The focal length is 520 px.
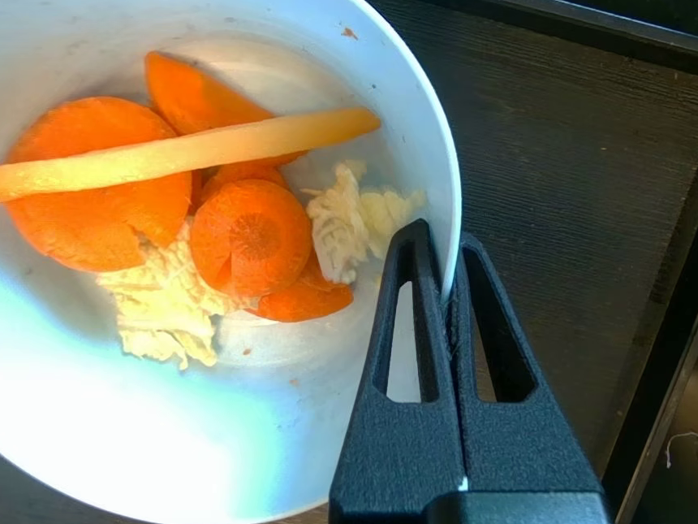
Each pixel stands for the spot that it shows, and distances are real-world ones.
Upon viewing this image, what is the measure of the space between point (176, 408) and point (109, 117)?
8.7 centimetres

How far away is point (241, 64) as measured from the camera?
15.3 centimetres

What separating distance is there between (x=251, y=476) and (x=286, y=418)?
0.82 inches

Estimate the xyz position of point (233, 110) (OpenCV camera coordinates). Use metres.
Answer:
(-0.034, -0.045, 0.159)

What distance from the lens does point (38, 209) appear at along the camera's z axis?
0.145 meters

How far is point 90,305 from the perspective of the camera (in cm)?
16.7

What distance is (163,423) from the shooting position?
0.523 ft

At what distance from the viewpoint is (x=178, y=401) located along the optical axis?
16.6 centimetres

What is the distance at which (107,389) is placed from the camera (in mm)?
159

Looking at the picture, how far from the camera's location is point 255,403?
16.9 cm

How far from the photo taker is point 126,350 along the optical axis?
169 mm

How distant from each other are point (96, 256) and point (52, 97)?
45 millimetres

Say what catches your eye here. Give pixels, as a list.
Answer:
- tray [588,176]
- scraps [198,209]

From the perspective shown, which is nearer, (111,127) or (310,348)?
(111,127)

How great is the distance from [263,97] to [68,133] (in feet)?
0.177

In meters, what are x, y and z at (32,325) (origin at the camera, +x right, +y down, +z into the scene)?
(-0.088, 0.018, 0.152)

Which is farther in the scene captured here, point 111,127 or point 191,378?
point 191,378
